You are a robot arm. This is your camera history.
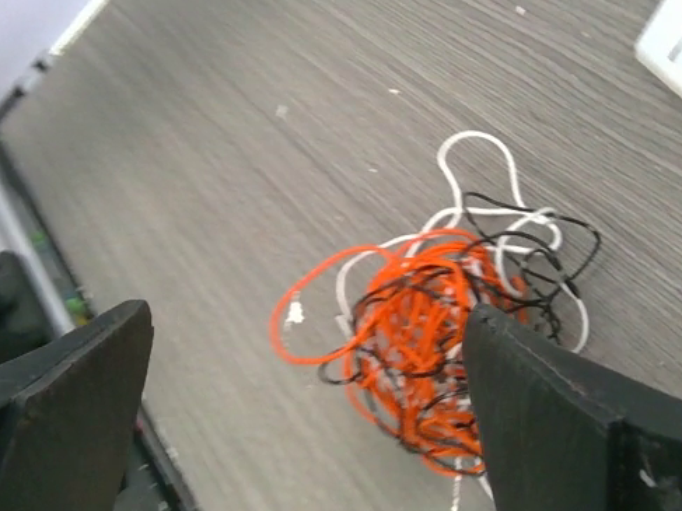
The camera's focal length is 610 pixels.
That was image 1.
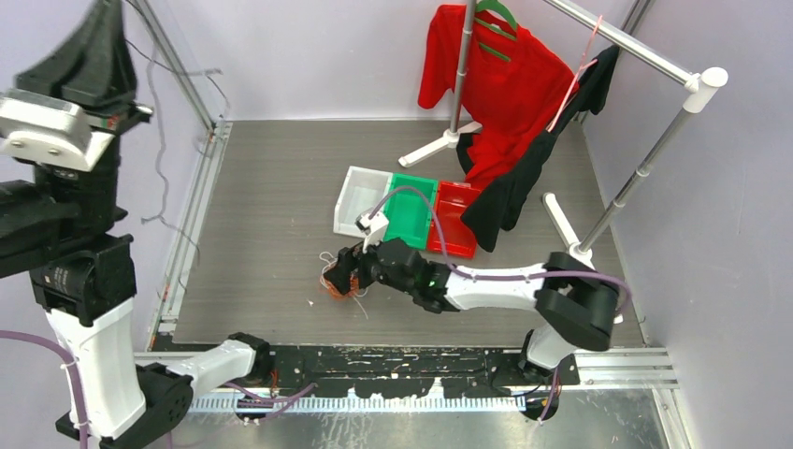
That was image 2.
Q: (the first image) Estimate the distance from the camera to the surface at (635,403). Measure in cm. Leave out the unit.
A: 8.5
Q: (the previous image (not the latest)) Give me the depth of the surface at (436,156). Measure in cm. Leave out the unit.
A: 29.9
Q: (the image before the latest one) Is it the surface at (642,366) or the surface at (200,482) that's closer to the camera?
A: surface at (642,366)
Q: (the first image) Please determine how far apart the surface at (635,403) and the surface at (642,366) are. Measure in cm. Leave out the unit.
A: 16.9
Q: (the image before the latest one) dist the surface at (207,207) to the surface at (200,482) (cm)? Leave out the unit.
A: 15.1
